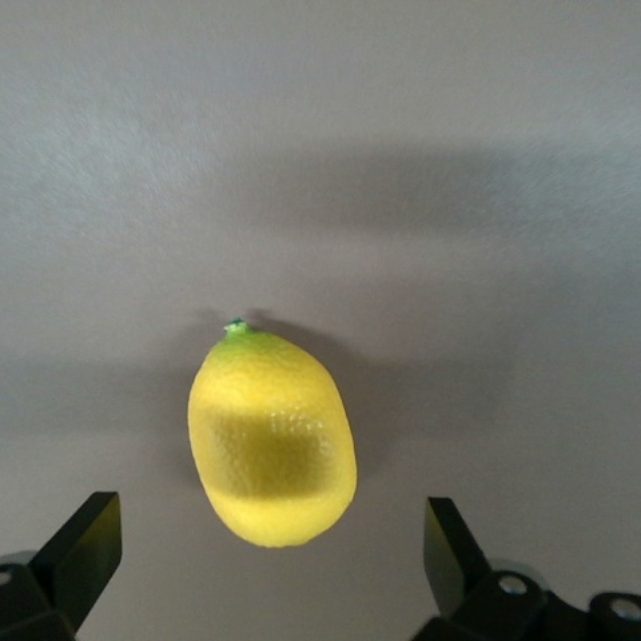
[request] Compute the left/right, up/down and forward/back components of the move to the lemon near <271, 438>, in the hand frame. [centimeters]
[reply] Left by 0.2cm, up by 2.0cm, forward by 2.2cm
